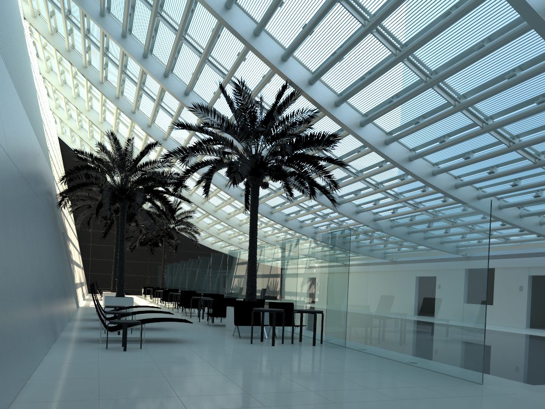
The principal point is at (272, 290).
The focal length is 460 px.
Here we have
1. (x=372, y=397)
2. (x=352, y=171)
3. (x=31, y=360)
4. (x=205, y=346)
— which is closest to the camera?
(x=372, y=397)

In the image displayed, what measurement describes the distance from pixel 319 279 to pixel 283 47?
657 cm

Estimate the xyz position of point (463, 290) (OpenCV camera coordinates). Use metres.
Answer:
(2.90, -0.01, 7.03)

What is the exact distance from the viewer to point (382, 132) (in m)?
13.8

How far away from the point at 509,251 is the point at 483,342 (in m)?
16.1

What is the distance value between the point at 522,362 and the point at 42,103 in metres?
24.2

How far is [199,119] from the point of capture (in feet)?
59.6

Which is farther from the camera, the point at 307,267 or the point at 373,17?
the point at 307,267

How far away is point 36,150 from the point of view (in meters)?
13.8

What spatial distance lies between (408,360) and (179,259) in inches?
1424

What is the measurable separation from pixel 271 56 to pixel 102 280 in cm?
3178

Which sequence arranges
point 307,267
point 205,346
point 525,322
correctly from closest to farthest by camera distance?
point 205,346 < point 307,267 < point 525,322

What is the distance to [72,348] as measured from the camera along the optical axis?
830 centimetres

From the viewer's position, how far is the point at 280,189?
74.0 feet

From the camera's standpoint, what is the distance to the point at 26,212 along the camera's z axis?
8.60 m

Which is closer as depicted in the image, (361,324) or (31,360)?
(31,360)

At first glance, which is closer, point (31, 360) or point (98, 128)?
point (31, 360)

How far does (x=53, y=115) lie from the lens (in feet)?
116

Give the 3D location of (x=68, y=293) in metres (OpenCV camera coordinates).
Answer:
(-6.86, 0.08, 15.64)

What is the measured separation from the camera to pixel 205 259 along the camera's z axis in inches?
926

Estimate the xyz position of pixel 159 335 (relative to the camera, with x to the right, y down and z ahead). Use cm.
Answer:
(-264, 105, 1090)

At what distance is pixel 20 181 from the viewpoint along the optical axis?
8537 mm

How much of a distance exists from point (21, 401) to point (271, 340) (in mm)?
6791
